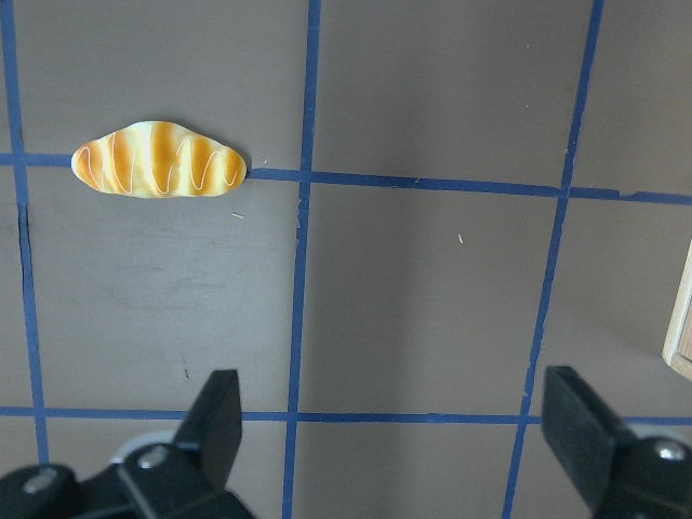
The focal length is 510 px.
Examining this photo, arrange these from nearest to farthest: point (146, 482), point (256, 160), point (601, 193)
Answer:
point (146, 482) → point (256, 160) → point (601, 193)

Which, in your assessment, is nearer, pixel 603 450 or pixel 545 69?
pixel 603 450

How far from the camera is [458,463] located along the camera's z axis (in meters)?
0.535

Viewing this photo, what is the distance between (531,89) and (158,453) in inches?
17.14

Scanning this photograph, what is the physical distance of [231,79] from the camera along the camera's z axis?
16.52 inches

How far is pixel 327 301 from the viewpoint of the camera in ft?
1.563

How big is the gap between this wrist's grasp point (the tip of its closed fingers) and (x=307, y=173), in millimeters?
311

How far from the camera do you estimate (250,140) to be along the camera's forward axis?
1.421 feet

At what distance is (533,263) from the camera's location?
1.586 ft

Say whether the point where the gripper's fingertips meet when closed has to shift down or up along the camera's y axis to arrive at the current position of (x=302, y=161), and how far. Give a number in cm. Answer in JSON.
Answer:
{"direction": "up", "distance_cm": 12.3}

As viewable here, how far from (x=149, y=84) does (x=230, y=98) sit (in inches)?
2.60

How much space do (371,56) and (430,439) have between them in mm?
377

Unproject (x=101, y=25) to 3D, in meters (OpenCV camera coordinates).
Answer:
(-0.202, -0.185, 0.401)

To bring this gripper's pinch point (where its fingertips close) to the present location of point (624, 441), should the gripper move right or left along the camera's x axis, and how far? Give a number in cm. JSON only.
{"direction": "right", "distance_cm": 4.6}

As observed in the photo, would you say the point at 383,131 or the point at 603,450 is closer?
the point at 603,450

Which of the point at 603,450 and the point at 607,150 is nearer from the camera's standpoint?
the point at 603,450

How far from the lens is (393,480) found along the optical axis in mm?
533

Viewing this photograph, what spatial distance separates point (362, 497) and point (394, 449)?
0.066 metres

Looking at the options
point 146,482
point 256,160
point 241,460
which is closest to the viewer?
point 146,482

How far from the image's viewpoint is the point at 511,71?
43.7 cm

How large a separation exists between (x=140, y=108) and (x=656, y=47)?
0.448m

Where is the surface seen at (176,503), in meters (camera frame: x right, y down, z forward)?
(-0.028, 0.039, 0.081)

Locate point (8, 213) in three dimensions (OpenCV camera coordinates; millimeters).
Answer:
(-297, -38, 432)

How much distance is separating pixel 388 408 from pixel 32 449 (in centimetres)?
34.9

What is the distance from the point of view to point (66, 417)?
484mm

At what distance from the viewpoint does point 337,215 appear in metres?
0.456

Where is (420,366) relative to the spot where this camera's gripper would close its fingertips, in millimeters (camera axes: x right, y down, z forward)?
(53, 69, 343)
